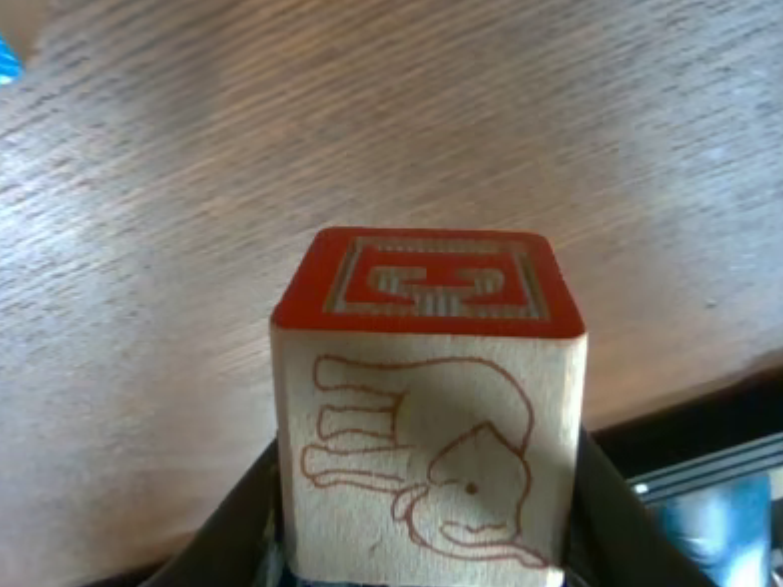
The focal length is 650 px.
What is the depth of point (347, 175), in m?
0.128
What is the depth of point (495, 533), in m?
0.066
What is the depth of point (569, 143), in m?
0.130
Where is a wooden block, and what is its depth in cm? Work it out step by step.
Position in the image: (431, 341)
Opposite edges: (277, 404), (579, 411)
Span in pixels = √((579 - 277)² + (411 - 404)²) = 302 px
Physical span ≈ 2.9 cm
Distance from the camera = focal length × physical span / span in pixels = 650 × 2.9 / 302 = 6.2 cm
